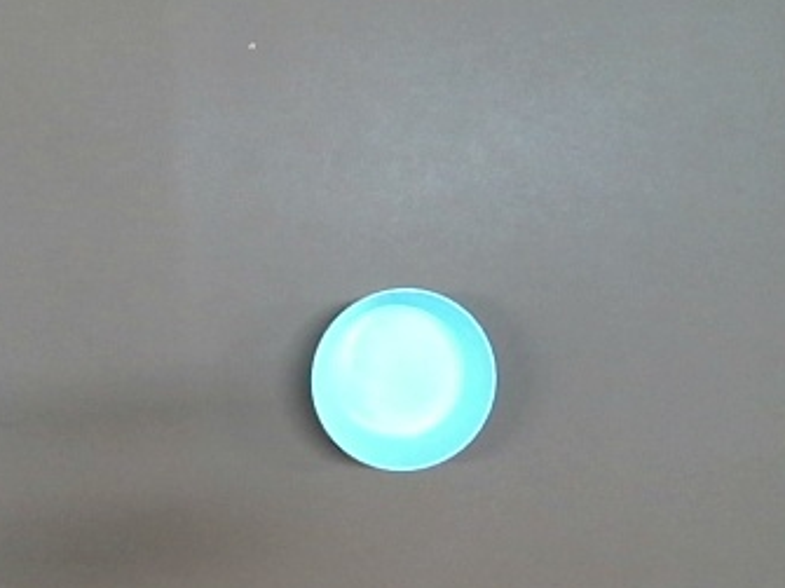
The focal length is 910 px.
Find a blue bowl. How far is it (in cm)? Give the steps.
Location: (404, 361)
Opposite edges: (312, 379), (495, 379)
Size in pixels = 495 - 312 = 183 px
Actual size ≈ 12.1 cm
Distance = focal length × actual size / size in pixels = 910 × 12.1 / 183 = 60.2 cm
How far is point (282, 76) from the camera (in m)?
0.60
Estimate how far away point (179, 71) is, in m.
0.60
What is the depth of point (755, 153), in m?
0.60
